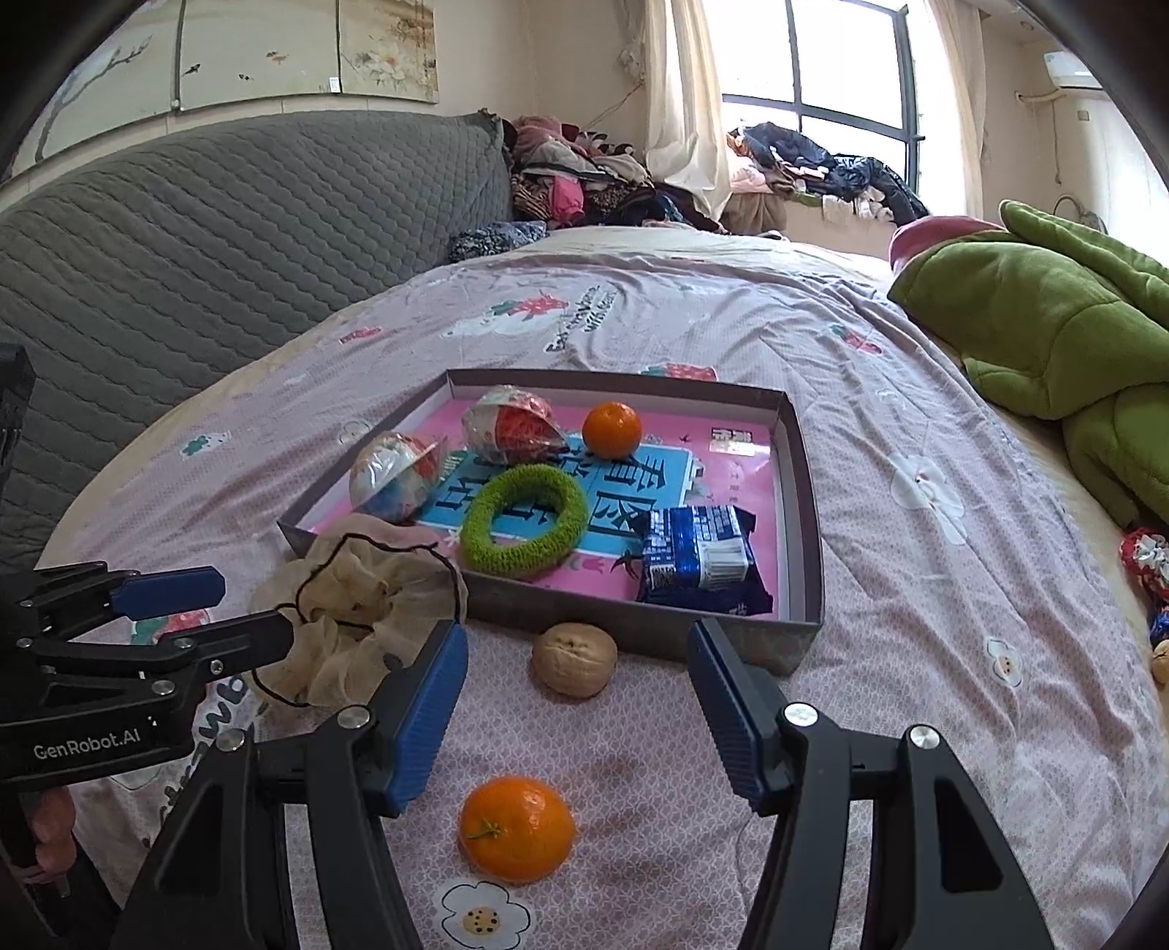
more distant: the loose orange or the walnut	The walnut
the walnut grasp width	3.5cm
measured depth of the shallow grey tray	17.5cm
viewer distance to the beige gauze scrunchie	17.6cm
